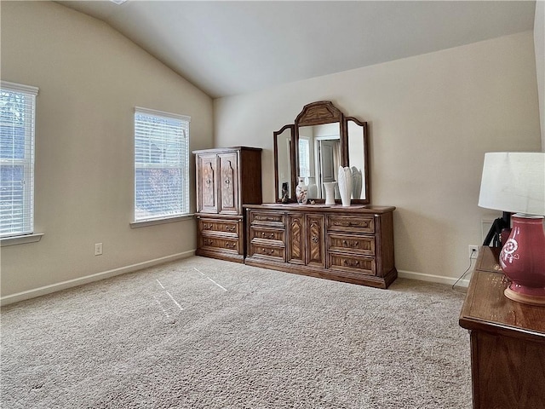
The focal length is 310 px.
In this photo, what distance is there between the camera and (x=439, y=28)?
9.46ft

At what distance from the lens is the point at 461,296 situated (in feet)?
9.30

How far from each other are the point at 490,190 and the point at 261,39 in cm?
302

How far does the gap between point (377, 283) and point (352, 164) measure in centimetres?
140

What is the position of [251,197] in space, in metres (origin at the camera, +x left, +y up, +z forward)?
(0.29, 0.10, 4.32)

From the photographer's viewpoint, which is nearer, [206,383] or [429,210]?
[206,383]

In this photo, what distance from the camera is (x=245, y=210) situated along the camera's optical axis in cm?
416

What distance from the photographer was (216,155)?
14.3 feet

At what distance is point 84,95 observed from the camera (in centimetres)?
341

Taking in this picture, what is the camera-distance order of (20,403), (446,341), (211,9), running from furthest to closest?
(211,9) → (446,341) → (20,403)

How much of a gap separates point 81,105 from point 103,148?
1.65ft

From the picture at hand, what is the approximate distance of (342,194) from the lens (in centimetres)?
356

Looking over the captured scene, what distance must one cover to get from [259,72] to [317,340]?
3.34 meters

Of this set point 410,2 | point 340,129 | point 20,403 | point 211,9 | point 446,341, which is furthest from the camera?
point 340,129

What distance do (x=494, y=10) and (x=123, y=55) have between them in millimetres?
3902

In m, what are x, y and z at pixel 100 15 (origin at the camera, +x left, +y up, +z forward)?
(1.94, 2.13, 3.47)

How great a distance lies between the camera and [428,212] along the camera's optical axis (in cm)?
328

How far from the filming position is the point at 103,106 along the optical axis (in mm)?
3580

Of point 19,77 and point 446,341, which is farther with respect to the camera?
point 19,77

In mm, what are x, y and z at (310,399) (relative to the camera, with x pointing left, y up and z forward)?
(-187, -960, 1518)

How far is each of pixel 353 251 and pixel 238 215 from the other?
166 centimetres

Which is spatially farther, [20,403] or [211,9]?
[211,9]

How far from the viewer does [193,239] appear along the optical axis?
470 centimetres
